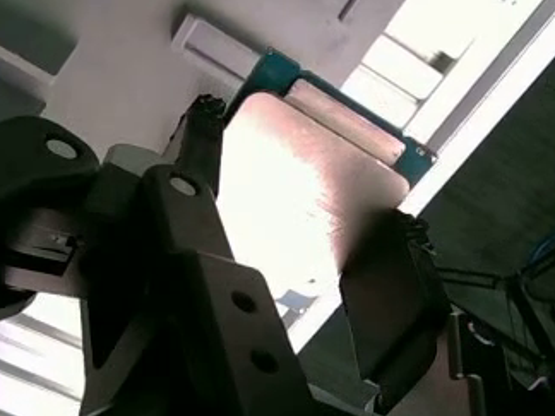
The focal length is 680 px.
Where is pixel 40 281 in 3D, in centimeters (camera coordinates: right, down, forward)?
(-3.7, 1.1, 10.3)

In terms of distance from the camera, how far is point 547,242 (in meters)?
1.38

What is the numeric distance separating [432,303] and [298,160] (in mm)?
40

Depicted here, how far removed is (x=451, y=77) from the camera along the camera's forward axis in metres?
0.32

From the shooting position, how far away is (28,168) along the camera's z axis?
0.317ft

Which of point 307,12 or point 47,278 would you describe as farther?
point 307,12

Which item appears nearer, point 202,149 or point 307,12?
point 202,149

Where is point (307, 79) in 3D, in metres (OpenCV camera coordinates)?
(0.006, -0.026, 0.138)

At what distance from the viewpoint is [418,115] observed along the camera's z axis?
12.78 inches

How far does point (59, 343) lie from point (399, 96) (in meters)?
0.23

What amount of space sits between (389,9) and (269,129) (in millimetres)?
173

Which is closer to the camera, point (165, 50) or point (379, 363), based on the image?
point (379, 363)

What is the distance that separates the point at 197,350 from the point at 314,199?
73mm

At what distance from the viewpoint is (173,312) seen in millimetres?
85

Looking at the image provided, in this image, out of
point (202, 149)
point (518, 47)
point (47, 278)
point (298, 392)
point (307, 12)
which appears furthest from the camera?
point (518, 47)

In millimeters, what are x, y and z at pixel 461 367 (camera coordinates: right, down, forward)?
(28, 24, 104)

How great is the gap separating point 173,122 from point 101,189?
8.29 inches

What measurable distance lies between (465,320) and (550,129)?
1.23 meters

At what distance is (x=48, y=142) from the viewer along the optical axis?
10.6cm

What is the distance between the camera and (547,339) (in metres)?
1.13

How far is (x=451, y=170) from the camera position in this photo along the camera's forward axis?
339 millimetres

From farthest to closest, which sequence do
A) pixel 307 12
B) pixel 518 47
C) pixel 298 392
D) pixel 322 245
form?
pixel 518 47 → pixel 307 12 → pixel 322 245 → pixel 298 392

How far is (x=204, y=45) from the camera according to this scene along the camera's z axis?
11.24 inches
